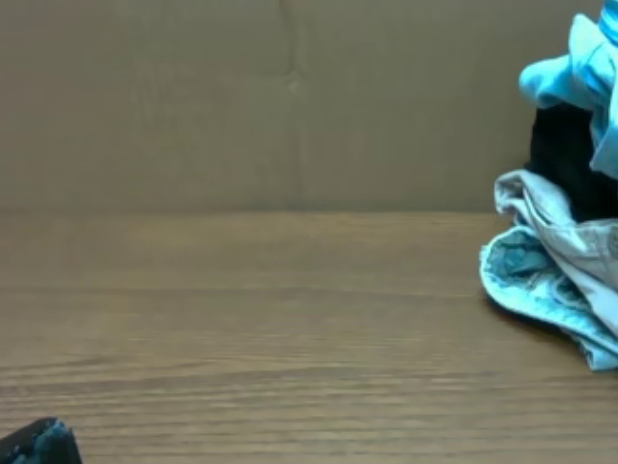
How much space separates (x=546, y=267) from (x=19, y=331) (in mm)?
397

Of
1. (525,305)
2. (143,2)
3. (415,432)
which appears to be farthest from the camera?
(143,2)

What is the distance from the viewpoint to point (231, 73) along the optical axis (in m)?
0.59

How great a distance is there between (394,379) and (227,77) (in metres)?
0.34

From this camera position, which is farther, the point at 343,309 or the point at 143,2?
the point at 143,2

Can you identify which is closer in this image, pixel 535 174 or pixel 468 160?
pixel 535 174

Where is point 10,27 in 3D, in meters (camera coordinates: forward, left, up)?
(0.603, 0.279, 0.192)

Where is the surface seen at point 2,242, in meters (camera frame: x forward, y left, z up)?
(0.635, 0.299, -0.010)

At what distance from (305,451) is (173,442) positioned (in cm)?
7.7

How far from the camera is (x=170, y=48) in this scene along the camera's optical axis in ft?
1.94

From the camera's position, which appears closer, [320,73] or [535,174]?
[535,174]

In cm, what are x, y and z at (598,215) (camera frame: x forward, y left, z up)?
(39.9, -19.5, 1.1)

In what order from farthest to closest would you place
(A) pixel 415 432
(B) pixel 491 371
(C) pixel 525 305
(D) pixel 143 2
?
(D) pixel 143 2
(C) pixel 525 305
(B) pixel 491 371
(A) pixel 415 432

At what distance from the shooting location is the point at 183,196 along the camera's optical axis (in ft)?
2.19

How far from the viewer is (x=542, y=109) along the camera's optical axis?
1.489 feet

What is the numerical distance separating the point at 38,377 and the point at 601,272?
373 millimetres

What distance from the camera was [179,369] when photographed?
42.5 centimetres

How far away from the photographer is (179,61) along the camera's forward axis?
0.60 m

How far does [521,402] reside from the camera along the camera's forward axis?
1.201ft

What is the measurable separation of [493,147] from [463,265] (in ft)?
0.46

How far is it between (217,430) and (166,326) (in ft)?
0.42

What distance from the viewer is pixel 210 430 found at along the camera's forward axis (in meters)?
0.37

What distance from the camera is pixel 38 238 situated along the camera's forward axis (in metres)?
0.64
